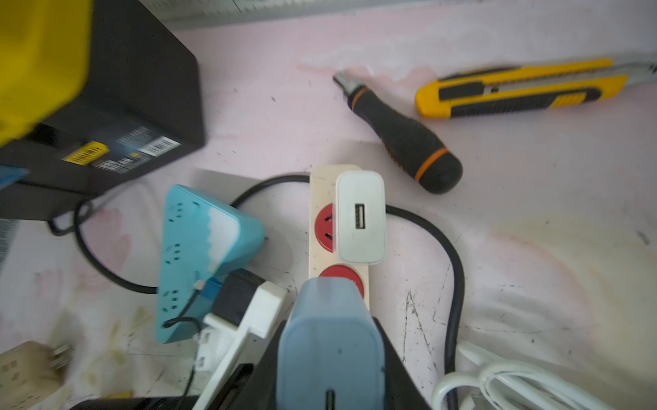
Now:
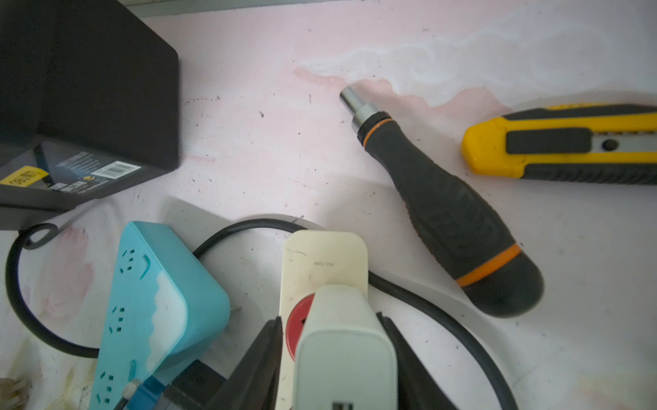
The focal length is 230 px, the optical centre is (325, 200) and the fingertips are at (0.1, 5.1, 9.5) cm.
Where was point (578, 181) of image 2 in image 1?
[481, 115]
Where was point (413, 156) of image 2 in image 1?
[385, 108]
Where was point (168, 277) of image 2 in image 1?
[219, 208]
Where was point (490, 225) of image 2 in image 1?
[430, 137]
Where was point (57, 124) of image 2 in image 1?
[135, 102]
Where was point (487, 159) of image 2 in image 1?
[429, 106]
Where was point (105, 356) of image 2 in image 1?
[166, 281]
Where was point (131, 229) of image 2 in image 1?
[176, 189]
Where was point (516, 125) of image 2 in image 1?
[444, 83]
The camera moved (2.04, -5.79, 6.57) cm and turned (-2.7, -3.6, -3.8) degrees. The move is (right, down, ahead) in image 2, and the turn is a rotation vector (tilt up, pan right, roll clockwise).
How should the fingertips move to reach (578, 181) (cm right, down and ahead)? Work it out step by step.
Match in image 1: (481, 115)
Lens distortion: small, but non-square pixels can throw off triangulation
Estimated depth ≈ 11.4 cm
Right of the camera = (x - centre x) × depth / focal length = (578 - 325) × 11.4 / 230 = 12.5 cm
Down from the camera = (y - centre y) × depth / focal length = (181 - 200) × 11.4 / 230 = -0.9 cm
Offset = (right, down, depth) - fingertips = (12.5, -0.9, 11.4) - (0.1, 5.1, 9.5) = (12.4, -6.0, 1.9) cm
Would the fingertips close on that exact spot? no
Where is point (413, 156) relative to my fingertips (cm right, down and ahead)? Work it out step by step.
Match in image 1: (385, 108)
Lens distortion: small, but non-square pixels can throw off triangulation
Estimated depth ≈ 13.0 cm
Right of the camera ≈ 5.0 cm
Down from the camera ≈ -2.3 cm
Offset = (right, down, depth) - fingertips = (5.0, -2.3, 13.0) - (0.1, 5.1, 9.5) = (4.9, -7.4, 3.5) cm
Would the fingertips close on that exact spot? no
